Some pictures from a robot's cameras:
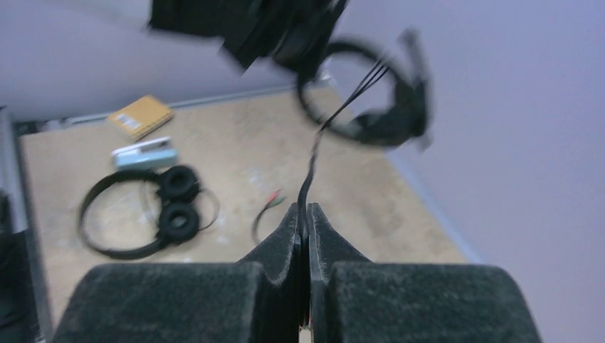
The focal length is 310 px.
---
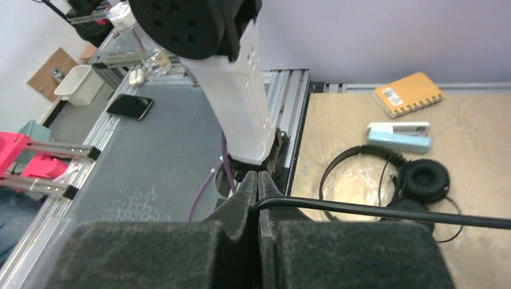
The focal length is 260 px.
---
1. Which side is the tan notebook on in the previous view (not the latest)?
Left.
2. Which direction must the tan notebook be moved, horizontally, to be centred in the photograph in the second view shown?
Left.
